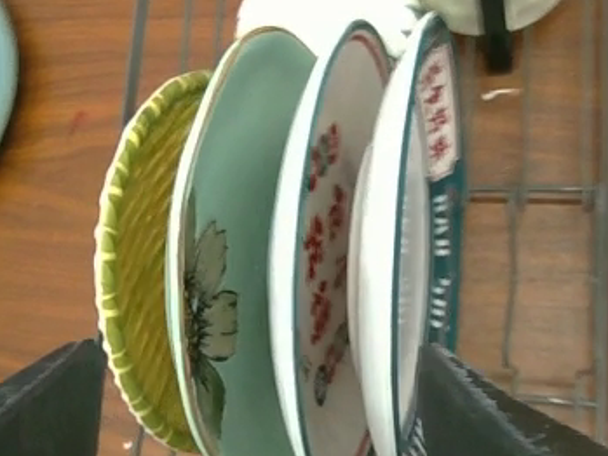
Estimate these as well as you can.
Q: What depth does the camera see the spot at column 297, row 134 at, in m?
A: About 0.210 m.
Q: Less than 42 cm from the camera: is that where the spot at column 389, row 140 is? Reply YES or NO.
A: YES
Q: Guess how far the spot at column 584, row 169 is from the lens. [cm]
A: 37.5 cm or so.
